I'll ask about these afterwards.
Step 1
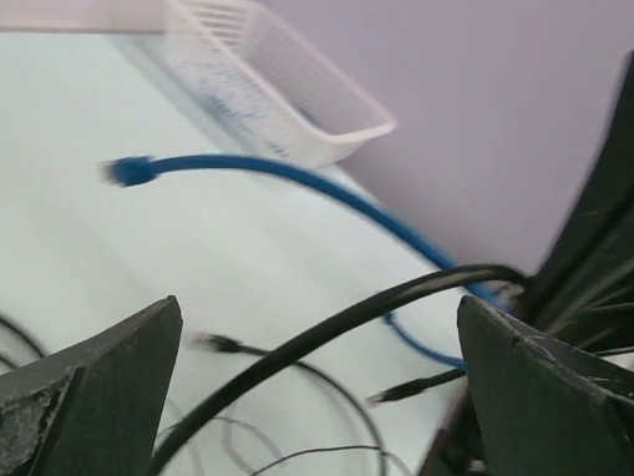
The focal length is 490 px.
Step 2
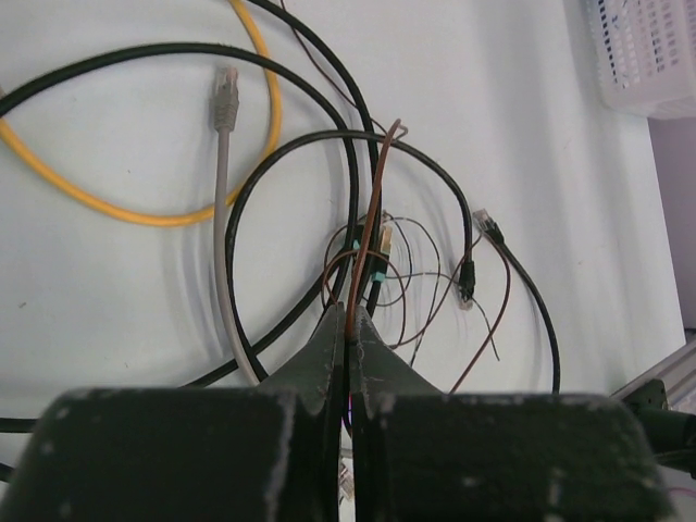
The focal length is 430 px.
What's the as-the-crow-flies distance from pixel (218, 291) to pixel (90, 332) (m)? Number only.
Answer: 0.066
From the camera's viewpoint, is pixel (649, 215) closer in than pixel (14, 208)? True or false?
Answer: False.
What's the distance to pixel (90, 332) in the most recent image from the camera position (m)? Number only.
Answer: 0.216
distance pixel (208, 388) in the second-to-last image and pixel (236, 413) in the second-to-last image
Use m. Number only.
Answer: 0.032
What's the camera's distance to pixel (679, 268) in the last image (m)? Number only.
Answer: 0.694
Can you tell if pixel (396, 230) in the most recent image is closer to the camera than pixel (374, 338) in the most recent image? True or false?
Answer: False.
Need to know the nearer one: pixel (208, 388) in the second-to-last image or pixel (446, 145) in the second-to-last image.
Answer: pixel (208, 388) in the second-to-last image
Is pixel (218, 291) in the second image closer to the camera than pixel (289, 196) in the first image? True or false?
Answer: True.
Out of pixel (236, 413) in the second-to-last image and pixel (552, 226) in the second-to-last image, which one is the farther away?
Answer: pixel (552, 226) in the second-to-last image
